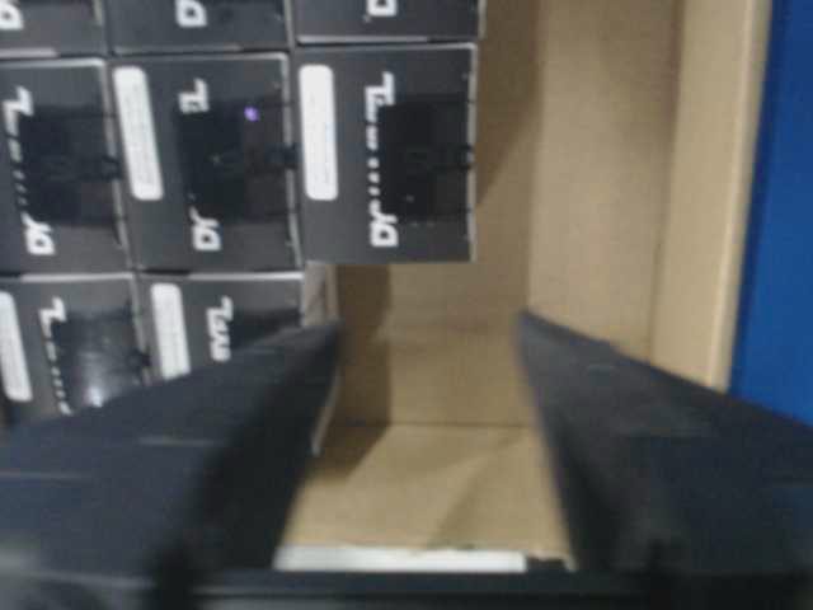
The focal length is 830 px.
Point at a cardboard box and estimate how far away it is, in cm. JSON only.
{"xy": [205, 121], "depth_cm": 21.7}
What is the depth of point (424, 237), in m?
0.222
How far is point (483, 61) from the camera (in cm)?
25.8
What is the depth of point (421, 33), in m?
0.205
